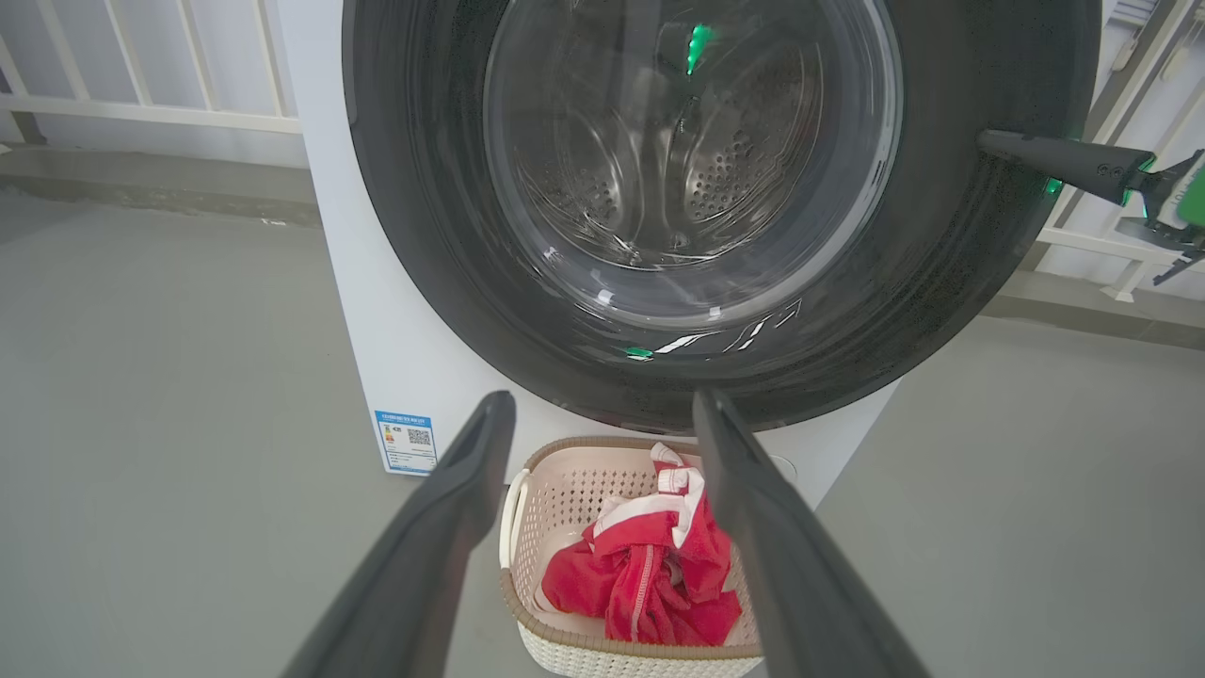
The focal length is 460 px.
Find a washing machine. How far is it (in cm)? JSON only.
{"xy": [717, 266], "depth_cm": 44.3}
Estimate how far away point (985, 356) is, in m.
1.185
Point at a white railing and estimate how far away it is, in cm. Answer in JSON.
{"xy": [148, 111], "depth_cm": 99.2}
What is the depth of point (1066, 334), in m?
1.351
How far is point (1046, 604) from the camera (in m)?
0.634
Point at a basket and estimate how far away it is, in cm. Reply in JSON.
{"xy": [584, 469], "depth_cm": 53.2}
